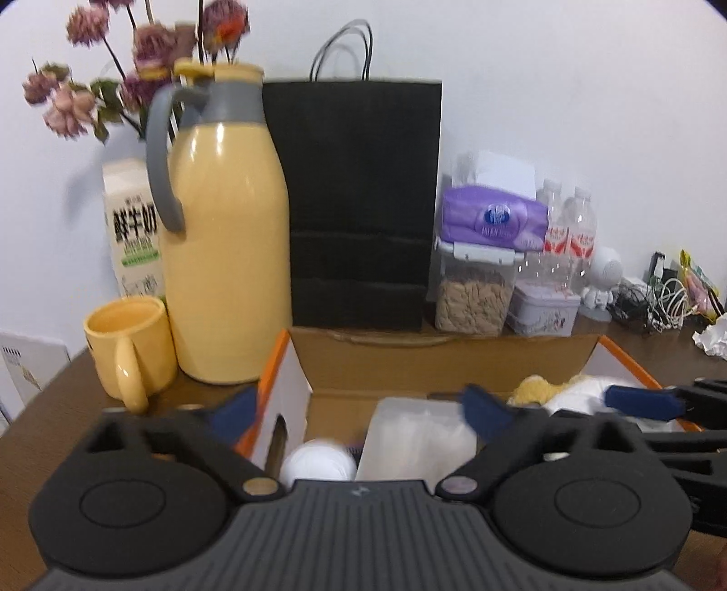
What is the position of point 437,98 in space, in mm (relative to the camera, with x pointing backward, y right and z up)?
(-342, 91, 242)

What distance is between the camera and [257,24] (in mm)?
386

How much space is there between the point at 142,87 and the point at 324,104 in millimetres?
220

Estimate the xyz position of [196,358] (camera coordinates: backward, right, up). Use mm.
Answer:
(-310, -165, -54)

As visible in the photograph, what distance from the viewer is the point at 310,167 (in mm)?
391

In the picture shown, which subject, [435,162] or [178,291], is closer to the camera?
[178,291]

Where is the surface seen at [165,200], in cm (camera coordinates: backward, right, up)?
(-22.8, -15.4, 8.2)

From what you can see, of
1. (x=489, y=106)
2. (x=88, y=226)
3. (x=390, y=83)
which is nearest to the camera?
(x=390, y=83)

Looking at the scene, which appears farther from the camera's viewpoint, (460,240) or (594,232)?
(594,232)

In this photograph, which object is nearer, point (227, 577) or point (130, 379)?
point (227, 577)

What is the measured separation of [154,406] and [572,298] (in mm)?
548

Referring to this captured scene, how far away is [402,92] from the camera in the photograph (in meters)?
0.346

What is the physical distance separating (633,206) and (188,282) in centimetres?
76.0

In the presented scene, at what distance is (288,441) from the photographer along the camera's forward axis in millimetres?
225

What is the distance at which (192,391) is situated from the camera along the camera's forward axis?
30.7 cm

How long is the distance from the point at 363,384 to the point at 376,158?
0.259 meters

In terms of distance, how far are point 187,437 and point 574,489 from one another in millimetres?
91

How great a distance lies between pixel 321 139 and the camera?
1.241ft

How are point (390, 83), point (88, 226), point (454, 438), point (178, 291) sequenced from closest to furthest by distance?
point (454, 438) < point (178, 291) < point (390, 83) < point (88, 226)

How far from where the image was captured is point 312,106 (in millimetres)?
363

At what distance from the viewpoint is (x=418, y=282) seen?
0.436 metres

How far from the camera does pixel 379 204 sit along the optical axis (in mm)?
403

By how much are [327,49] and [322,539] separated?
0.563 meters
